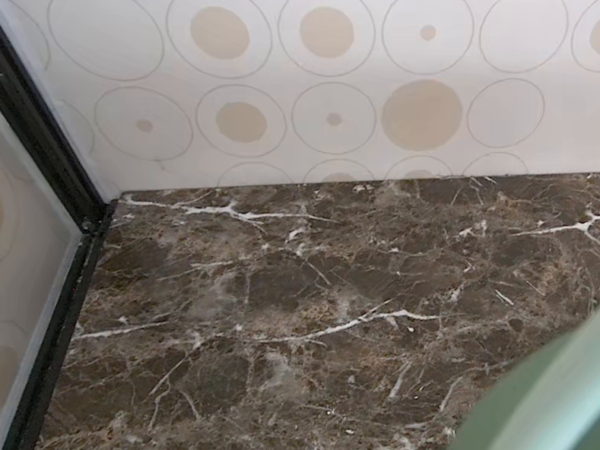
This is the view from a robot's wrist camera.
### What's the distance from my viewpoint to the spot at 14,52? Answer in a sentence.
The distance from the camera to the spot at 14,52 is 609 mm.

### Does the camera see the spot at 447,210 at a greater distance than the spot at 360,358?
Yes.

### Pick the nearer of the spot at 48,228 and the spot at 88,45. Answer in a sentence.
In the comparison between the spot at 48,228 and the spot at 88,45, the closer to the camera is the spot at 88,45.

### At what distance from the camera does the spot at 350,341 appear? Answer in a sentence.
The camera sees the spot at 350,341 at a depth of 569 mm.

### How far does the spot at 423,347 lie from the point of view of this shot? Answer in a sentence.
The image puts the spot at 423,347 at a depth of 549 mm.

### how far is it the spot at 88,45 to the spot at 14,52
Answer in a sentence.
The straight-line distance between the spot at 88,45 and the spot at 14,52 is 68 mm.

